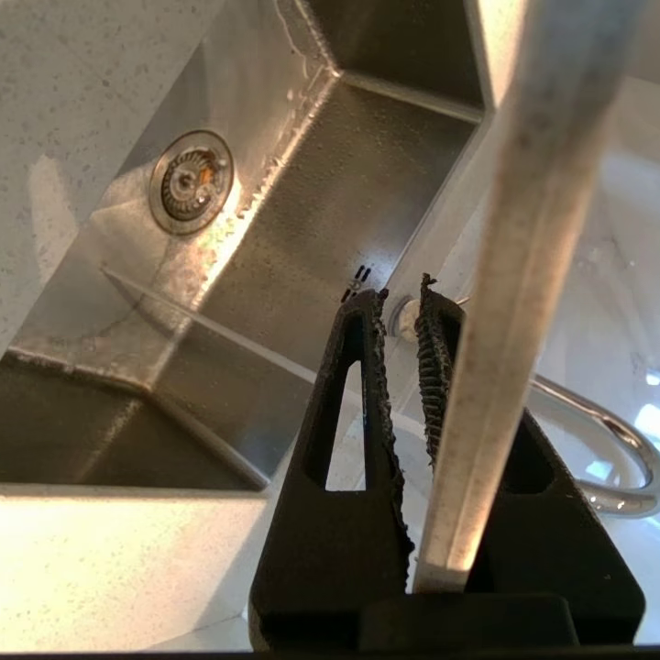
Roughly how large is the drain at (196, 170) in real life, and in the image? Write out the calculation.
True span: about 11.7 cm
Endpoints: (167, 230), (215, 134)
Apparent span = sqrt((215 - 167)^2 + (230 - 134)^2) = 107 px
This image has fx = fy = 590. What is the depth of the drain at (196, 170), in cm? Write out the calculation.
Distance from the camera = focal length * true span / apparent span = 590 * 11.7 / 107 = 64.5 cm
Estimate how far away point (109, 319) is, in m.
0.62
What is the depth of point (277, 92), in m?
0.70
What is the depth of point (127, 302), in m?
0.63
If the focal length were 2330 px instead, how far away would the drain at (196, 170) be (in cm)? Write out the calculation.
Distance from the camera = focal length * true span / apparent span = 2330 * 11.7 / 107 = 254.8 cm
